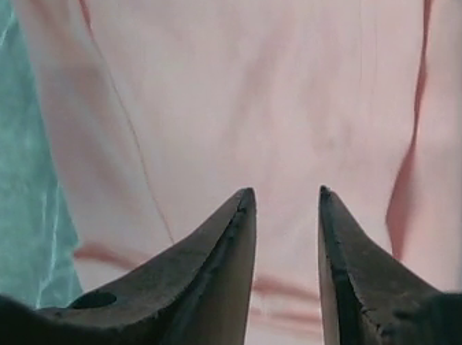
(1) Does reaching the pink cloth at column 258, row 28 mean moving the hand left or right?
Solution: Looks like left.
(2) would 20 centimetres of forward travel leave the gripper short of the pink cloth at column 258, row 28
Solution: No.
